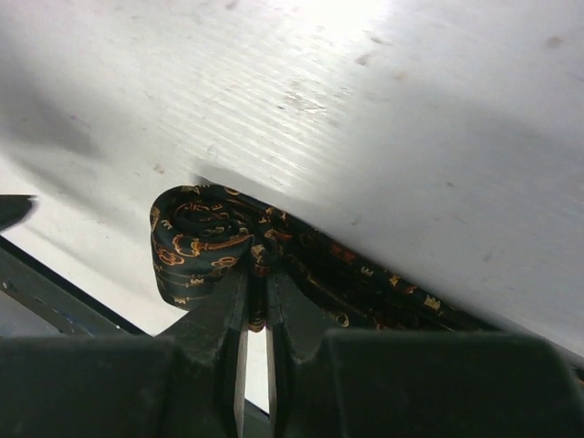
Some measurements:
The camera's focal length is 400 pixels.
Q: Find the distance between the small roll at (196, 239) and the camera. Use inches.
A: Around 5.2 inches
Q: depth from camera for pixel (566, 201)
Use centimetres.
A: Around 9.5 centimetres
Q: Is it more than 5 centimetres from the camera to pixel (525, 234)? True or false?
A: True
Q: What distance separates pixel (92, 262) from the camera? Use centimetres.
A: Around 25.8 centimetres
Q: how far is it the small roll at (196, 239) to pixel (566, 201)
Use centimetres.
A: Around 10.3 centimetres
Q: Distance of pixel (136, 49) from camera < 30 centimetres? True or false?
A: True
